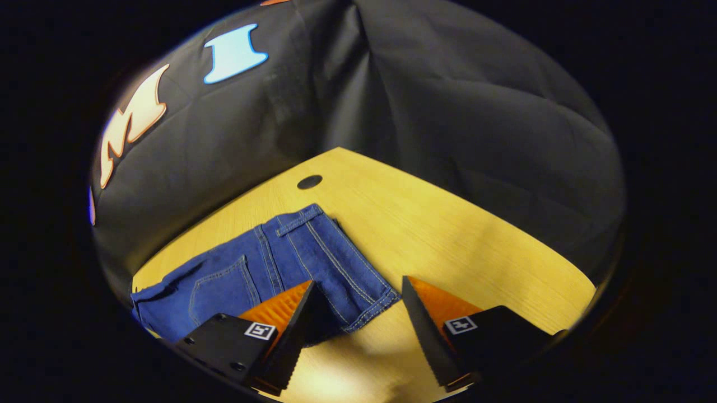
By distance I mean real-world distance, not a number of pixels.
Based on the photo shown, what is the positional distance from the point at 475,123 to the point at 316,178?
0.49m

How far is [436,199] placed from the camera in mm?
229

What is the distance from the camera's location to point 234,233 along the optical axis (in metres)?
0.29

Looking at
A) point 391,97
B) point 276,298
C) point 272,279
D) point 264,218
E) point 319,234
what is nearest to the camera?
point 276,298

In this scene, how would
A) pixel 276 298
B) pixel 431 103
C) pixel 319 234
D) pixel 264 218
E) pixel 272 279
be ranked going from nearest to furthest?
1. pixel 276 298
2. pixel 272 279
3. pixel 319 234
4. pixel 264 218
5. pixel 431 103

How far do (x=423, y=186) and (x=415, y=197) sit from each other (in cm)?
3.3

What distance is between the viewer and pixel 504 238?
0.15 metres

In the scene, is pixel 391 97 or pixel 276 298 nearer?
pixel 276 298

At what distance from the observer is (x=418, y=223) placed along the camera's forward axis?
0.20m

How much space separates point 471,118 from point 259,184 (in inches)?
25.96

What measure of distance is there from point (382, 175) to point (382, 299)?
244 millimetres

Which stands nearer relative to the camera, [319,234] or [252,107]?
[319,234]

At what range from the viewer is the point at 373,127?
57.6cm

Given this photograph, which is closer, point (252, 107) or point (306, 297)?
point (306, 297)

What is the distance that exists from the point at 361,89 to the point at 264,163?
15.91 inches

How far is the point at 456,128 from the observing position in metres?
0.46

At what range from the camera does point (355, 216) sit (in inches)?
9.51

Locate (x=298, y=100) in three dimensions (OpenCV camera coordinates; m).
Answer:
(-0.162, -0.321, 0.383)

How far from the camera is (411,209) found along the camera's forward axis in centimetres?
22.7

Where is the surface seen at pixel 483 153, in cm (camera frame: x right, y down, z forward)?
(38.3, -18.4, 43.2)

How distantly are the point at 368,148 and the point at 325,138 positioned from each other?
0.560 ft

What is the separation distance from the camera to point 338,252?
175mm

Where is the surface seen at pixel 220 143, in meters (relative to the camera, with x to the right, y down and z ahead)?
(-0.337, -0.174, 0.312)
